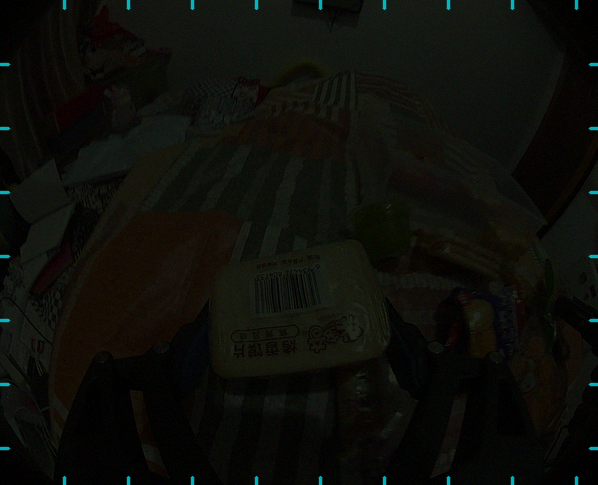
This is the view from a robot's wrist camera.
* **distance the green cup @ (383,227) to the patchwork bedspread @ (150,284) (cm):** 16.7
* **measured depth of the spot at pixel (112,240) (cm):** 14.8
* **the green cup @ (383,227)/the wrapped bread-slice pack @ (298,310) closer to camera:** wrapped bread-slice pack
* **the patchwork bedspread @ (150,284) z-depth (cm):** 12.6
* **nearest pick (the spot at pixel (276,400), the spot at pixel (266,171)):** spot at pixel (276,400)
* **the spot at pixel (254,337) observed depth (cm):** 8.2
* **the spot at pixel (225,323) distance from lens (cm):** 8.6
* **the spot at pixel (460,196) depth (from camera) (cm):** 17.0
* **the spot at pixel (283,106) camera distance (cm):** 42.1
